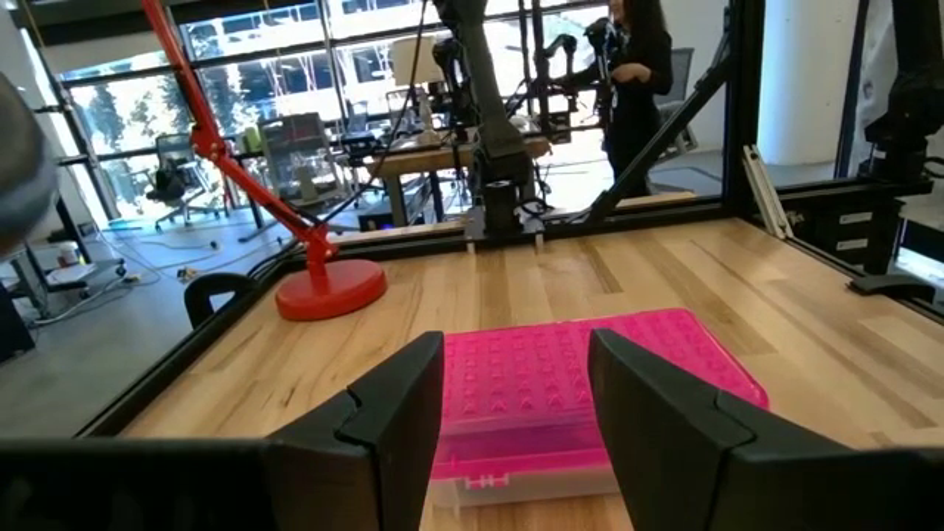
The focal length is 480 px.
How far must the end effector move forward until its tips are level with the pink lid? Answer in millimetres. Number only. 131
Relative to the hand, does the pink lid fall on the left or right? right
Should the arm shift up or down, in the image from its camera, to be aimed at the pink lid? down
